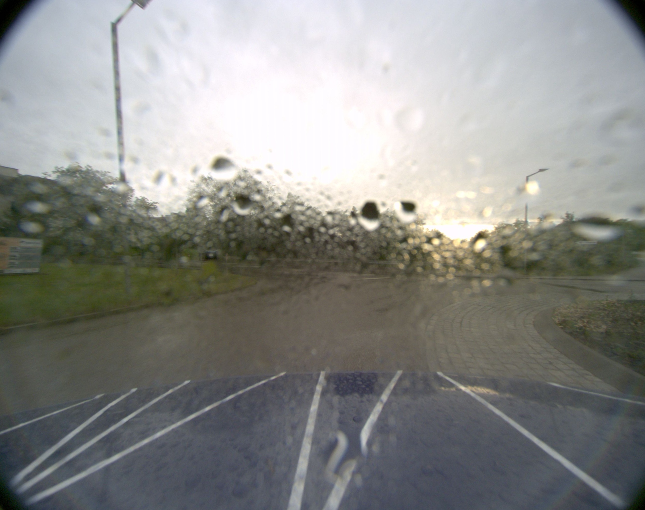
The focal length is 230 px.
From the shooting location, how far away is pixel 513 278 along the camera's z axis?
17.2 metres

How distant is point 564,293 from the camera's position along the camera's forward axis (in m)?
10.3

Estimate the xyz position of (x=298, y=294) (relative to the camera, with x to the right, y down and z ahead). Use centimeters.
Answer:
(-110, 161, 979)

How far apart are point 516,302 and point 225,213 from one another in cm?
3344

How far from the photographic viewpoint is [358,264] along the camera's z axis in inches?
1080

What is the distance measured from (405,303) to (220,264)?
27135mm

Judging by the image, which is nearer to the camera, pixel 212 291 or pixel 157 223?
pixel 212 291

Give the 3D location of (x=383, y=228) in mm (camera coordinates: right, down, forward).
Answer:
(6964, -3379, 26317)

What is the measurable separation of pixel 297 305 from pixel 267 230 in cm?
2836

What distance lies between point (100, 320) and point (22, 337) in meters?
1.22

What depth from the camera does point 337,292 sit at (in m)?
10.5

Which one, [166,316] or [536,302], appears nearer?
[166,316]

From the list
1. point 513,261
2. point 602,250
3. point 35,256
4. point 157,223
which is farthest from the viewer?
point 157,223

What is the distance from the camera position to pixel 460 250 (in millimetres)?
31181

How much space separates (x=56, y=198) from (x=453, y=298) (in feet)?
160

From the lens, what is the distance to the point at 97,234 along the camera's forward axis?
38194 mm

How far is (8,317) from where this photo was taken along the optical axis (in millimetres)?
4884

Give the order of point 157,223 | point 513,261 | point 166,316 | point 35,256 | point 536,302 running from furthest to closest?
point 157,223, point 513,261, point 35,256, point 536,302, point 166,316

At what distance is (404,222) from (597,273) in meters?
18.8

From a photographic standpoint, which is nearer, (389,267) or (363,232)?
(389,267)

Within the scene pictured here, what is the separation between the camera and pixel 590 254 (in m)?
23.2

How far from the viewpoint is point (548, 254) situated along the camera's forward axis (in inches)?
927

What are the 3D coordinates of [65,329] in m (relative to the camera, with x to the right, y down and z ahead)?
(-5.81, 1.62, 5.10)
